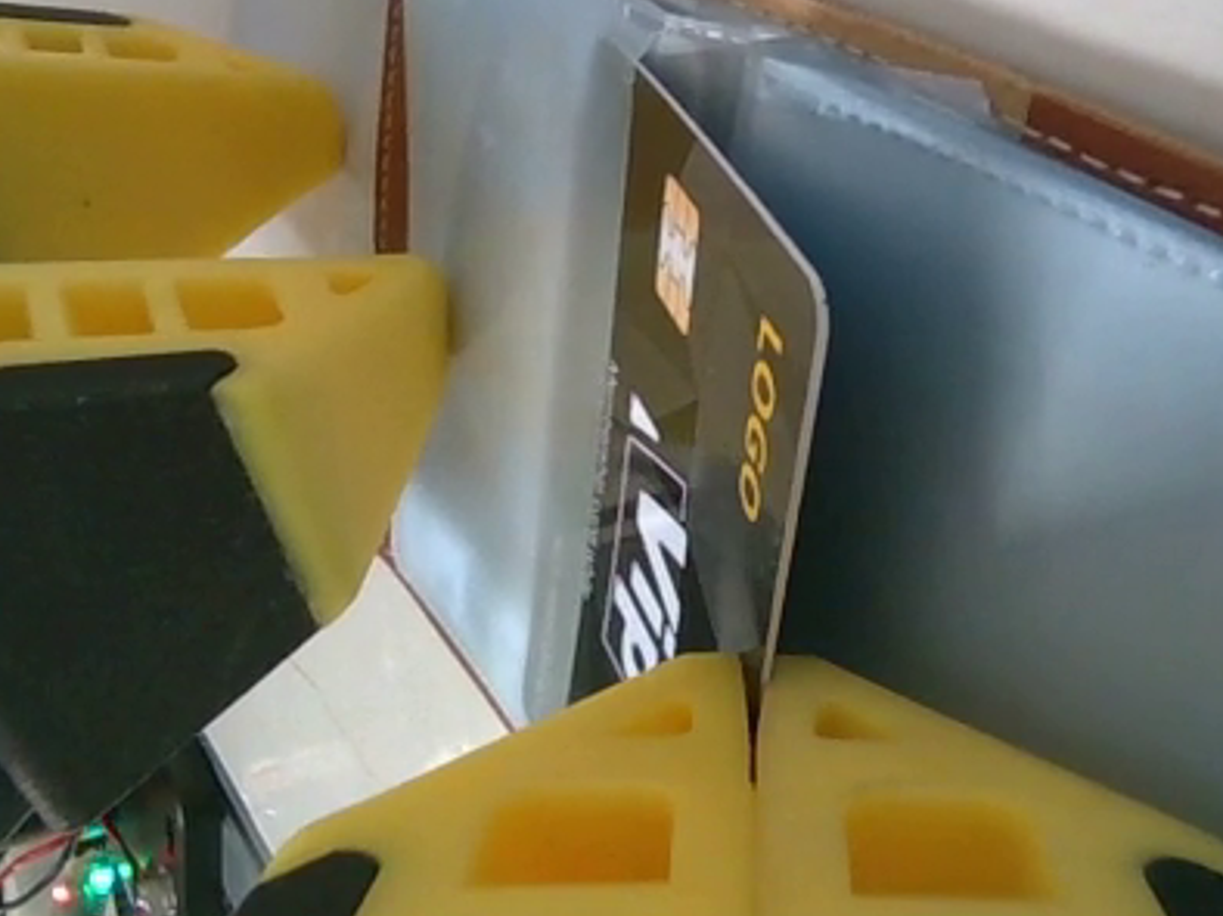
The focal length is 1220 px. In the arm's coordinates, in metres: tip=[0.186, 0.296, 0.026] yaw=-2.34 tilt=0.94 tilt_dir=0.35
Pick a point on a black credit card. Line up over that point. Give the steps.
Black credit card: pixel (703, 426)
Spot straight below the gripper: (866, 683)
Offset right in the picture ≈ -0.010 m
Offset up in the picture ≈ 0.021 m
Picture right, in the arm's axes = (cos(yaw), sin(yaw)) = (cos(-2.34), sin(-2.34)) = (-0.696, -0.718)
Picture up, in the arm's axes = (-sin(yaw), cos(yaw)) = (0.718, -0.696)
Move = offset right × picture right + offset up × picture up = -0.010 × (-0.696, -0.718) + 0.021 × (0.718, -0.696) = (0.022, -0.007) m
New position = tip + move = (0.186, 0.296) + (0.022, -0.007) = (0.208, 0.289) m
Length of the move = √(0.022² + (-0.007)²) = 0.023 m
Lined up already (within 0.02 m)? 0.023 ≥ 0.02, so no
